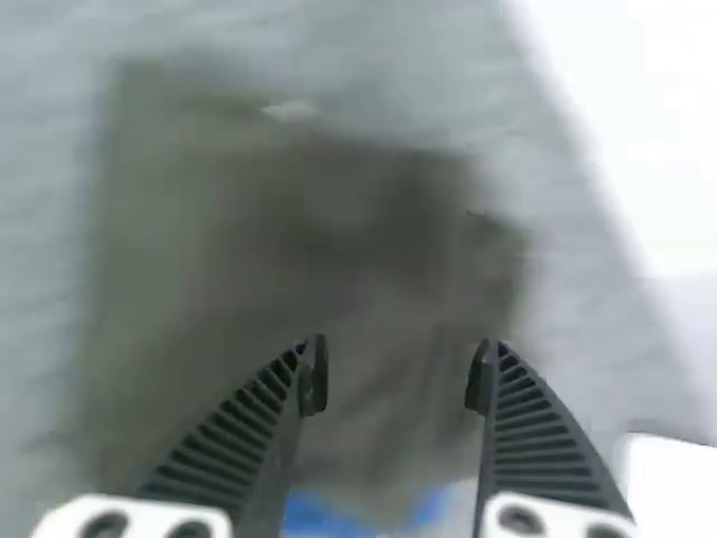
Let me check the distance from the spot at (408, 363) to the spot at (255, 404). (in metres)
0.144 m.
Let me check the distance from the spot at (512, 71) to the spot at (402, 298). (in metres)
0.134 m.
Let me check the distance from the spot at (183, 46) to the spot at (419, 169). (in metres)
0.118 m.
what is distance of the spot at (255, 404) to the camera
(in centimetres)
10.3 cm.
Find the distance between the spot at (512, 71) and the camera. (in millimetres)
266 mm.
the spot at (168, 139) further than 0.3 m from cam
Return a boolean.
False
